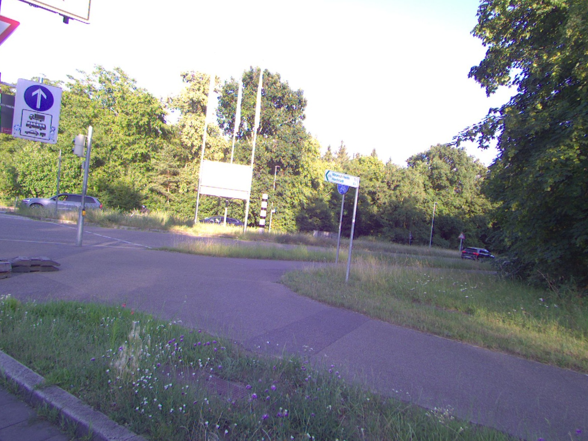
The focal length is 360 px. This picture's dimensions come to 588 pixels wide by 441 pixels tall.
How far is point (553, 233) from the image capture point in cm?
1005

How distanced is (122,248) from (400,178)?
58.6 meters

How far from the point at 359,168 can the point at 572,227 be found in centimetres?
6518

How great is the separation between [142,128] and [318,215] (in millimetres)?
26706

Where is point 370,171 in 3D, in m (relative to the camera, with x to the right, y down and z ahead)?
(15.75, -9.76, 75.02)

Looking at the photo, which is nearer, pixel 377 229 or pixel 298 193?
pixel 298 193

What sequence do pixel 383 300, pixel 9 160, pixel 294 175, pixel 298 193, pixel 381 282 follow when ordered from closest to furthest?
pixel 383 300
pixel 381 282
pixel 9 160
pixel 298 193
pixel 294 175

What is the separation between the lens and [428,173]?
7244 cm

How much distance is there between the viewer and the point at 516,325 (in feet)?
20.9

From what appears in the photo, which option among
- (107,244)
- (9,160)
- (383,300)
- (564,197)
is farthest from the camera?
(9,160)

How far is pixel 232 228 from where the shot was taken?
25.1 m

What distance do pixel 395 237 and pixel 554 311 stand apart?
2202 inches

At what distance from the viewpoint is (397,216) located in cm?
6269

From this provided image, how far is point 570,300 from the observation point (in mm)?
8318

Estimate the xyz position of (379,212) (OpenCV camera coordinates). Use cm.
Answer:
(1509, -125, 6457)

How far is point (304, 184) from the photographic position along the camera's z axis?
53970mm

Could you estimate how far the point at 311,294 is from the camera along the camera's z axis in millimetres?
7277

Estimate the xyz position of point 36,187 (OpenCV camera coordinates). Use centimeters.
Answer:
(-2672, -327, 3760)

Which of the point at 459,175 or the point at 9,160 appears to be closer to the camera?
the point at 9,160

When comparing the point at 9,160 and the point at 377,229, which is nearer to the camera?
the point at 9,160

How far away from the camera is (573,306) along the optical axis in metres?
7.75

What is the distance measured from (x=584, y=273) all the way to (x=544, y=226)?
153 centimetres

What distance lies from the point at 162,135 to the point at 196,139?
9.55 meters
